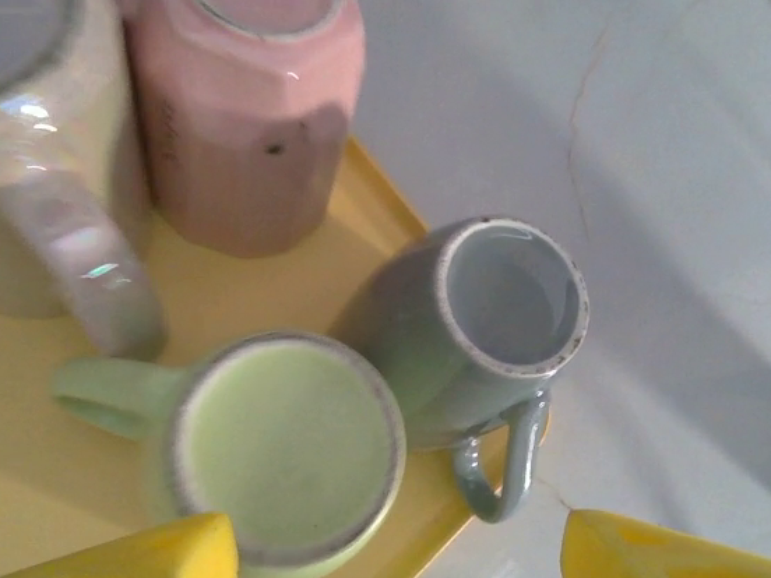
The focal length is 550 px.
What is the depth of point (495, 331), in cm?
16.2
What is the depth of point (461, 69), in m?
0.33
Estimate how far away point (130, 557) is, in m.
0.07
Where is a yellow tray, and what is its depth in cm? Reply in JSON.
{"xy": [41, 487], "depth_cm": 20.1}
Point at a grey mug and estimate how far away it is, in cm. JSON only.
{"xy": [471, 320], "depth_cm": 16.1}
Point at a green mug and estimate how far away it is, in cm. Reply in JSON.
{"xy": [275, 433], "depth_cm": 13.4}
